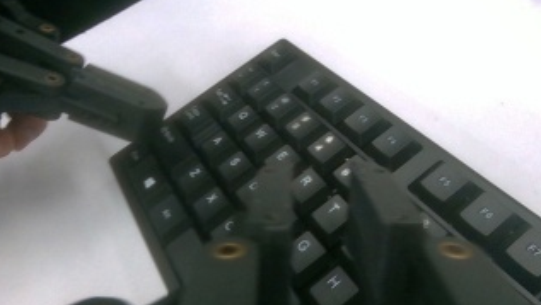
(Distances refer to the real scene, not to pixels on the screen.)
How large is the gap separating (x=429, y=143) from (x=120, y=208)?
165 mm

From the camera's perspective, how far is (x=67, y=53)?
0.602 ft

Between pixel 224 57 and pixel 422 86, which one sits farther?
pixel 224 57

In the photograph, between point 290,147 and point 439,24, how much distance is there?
0.135m

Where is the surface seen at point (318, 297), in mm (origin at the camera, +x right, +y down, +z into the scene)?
(17, 52, 130)

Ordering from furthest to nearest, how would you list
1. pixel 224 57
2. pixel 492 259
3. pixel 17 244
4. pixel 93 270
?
pixel 224 57
pixel 17 244
pixel 93 270
pixel 492 259

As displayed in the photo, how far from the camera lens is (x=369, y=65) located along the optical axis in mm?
225

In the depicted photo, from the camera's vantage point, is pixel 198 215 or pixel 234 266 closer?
pixel 234 266

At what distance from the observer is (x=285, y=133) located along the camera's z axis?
18.3cm

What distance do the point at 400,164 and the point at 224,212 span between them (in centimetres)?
8.0

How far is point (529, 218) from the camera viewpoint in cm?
12.5

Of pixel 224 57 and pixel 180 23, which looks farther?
pixel 180 23

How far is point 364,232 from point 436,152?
8.5 cm

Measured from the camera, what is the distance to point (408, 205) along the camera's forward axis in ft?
0.255

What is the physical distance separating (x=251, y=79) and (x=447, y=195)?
124 mm

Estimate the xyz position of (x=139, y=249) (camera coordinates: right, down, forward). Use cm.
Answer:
(-6.6, 4.9, 19.0)

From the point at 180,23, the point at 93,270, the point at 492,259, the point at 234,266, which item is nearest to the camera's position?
the point at 234,266

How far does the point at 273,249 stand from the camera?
0.074 metres

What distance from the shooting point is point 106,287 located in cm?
18.2

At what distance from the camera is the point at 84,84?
172 millimetres

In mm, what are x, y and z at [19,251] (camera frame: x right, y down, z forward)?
(-140, 55, 211)

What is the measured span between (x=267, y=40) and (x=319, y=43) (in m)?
0.041

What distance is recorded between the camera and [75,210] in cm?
21.8
